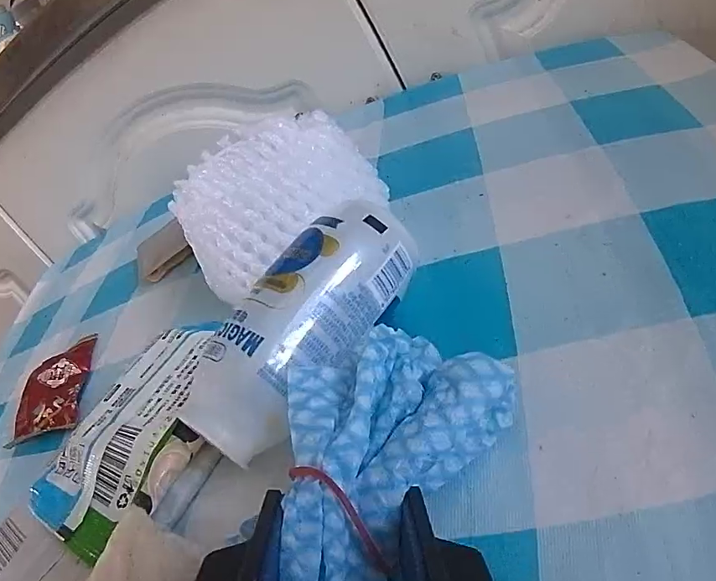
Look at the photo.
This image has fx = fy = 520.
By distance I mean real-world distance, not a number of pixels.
Report the point-to-point distance between the point at 608,444 and the point at 512,555. A rough figure will do.
around 38 mm
Report the point-to-point distance between the point at 251,237 and the point at 128,320. A rough figure will do.
around 137 mm
Report the point-to-point distance between the point at 381,414 and the point at 204,138. A rough figure will do.
around 343 mm
What depth would a depth sensor at the camera report for the point at 381,414? A rough figure will do.
around 131 mm
Depth of the point at 512,555 from the viewer? A rough figure will do.
around 108 mm
Would the point at 251,237 be more than 400 mm from the camera in this shot?
no
